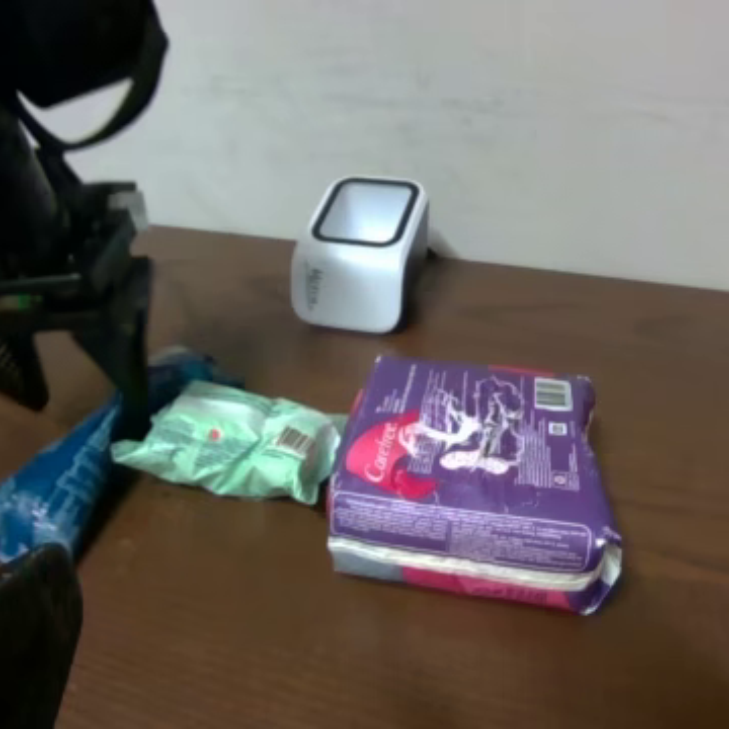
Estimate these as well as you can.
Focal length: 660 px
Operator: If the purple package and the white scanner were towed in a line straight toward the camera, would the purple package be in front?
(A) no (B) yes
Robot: B
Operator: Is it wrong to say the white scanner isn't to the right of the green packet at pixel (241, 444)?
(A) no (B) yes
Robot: B
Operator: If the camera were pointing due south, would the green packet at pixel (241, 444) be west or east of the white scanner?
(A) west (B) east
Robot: B
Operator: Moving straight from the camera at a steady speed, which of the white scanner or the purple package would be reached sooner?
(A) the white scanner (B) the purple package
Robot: B
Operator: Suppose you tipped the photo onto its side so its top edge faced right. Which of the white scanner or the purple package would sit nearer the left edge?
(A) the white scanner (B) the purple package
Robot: B
